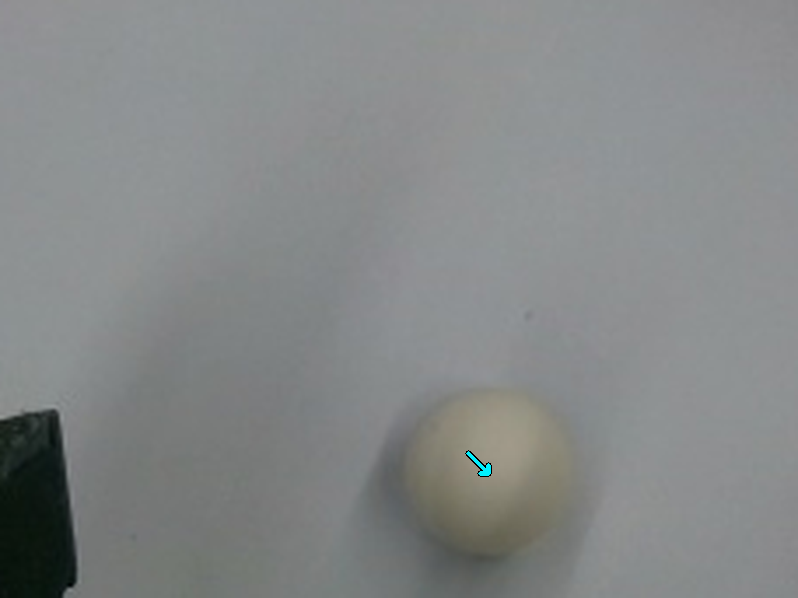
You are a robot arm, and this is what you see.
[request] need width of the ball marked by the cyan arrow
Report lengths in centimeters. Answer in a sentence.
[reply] Width-wise, the ball marked by the cyan arrow comes in at 4 cm.
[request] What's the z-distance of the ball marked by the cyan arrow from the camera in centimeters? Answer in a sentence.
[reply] Measured from the camera, the ball marked by the cyan arrow is 17 cm away.
